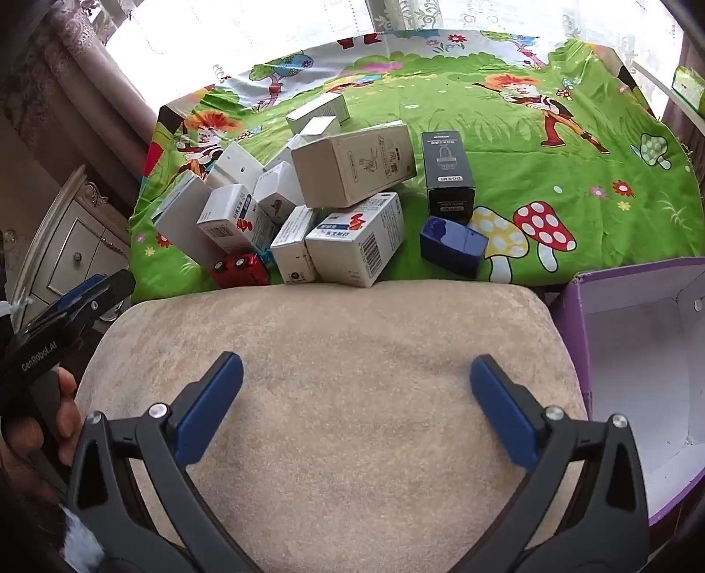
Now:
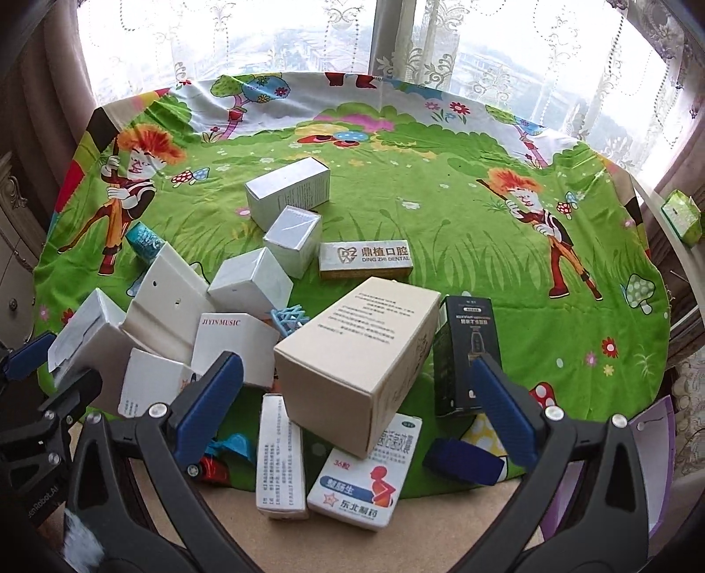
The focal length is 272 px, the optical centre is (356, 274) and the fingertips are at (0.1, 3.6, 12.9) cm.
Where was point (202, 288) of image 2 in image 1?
[259, 166]
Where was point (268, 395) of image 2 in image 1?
[297, 206]
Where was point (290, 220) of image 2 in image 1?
[316, 122]
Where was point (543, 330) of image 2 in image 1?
[535, 166]
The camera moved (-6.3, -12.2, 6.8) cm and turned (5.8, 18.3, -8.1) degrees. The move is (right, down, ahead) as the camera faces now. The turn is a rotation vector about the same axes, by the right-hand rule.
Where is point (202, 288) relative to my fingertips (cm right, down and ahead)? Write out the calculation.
Same point in image 1: (259, 166)
Lens distortion: too large to triangulate
Depth by eye: about 16.7 cm
Right of the camera: about -10.8 cm
Down from the camera: about 1.0 cm
Offset = (right, down, depth) - fingertips = (-10.8, 1.0, 16.7) - (0.1, 3.6, 12.9) = (-10.9, -2.6, 3.8) cm
Is that point where the fingertips would close? no
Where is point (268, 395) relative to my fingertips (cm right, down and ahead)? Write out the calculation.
Same point in image 1: (297, 206)
Lens distortion: too large to triangulate
Depth by eye: about 14.4 cm
Right of the camera: about -5.2 cm
Down from the camera: about 7.2 cm
Offset = (right, down, depth) - fingertips = (-5.2, 7.2, 14.4) - (0.1, 3.6, 12.9) = (-5.3, 3.6, 1.5) cm
Is that point where the fingertips would close? no
